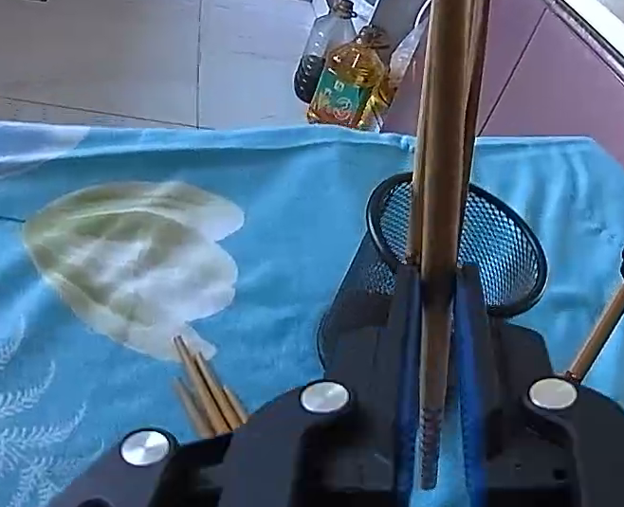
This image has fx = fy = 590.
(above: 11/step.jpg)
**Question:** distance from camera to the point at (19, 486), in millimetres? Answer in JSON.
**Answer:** {"answer_mm": 216}

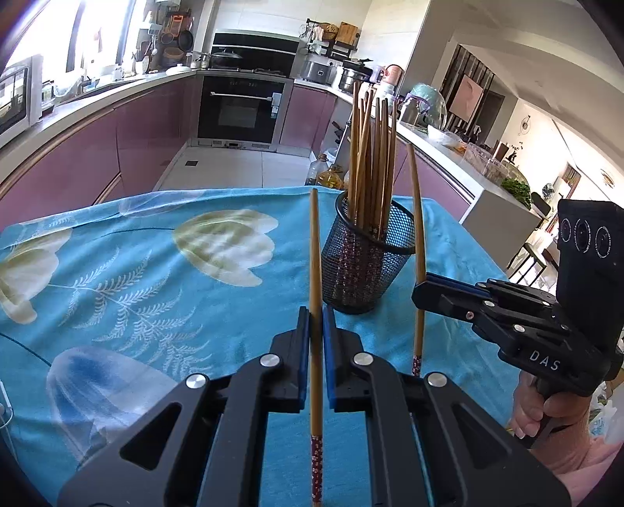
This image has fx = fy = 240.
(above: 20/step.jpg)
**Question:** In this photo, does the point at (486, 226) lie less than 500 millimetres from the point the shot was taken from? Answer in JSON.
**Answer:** {"answer": false}

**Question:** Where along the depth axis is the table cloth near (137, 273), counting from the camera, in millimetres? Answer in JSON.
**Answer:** {"answer_mm": 201}

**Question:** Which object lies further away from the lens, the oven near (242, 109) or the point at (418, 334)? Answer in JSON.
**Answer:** {"answer": "oven near (242, 109)"}

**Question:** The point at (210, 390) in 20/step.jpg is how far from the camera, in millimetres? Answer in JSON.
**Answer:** {"answer_mm": 66}

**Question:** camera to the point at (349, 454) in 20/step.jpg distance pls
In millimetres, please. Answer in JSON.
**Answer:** {"answer_mm": 139}

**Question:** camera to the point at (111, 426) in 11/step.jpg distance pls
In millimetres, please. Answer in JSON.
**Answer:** {"answer_mm": 253}

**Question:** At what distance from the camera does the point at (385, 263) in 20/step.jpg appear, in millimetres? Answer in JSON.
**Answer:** {"answer_mm": 198}

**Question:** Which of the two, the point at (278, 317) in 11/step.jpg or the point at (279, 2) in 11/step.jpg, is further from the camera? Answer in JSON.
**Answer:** {"answer": "point at (279, 2) in 11/step.jpg"}

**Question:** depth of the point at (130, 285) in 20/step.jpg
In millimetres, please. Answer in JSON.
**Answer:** {"answer_mm": 190}

